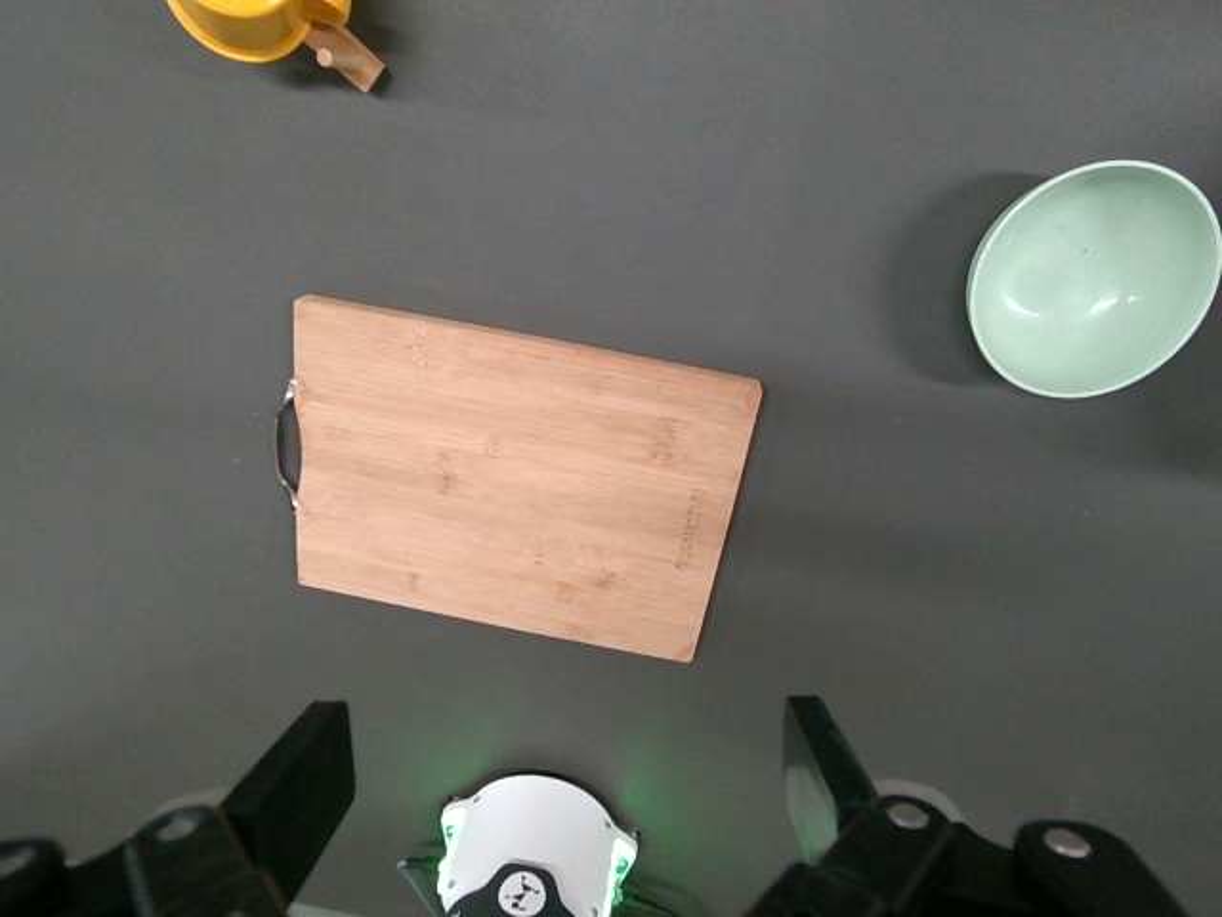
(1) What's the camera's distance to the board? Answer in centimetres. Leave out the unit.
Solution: 55.2
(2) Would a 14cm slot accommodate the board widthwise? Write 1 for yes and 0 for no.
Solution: 0
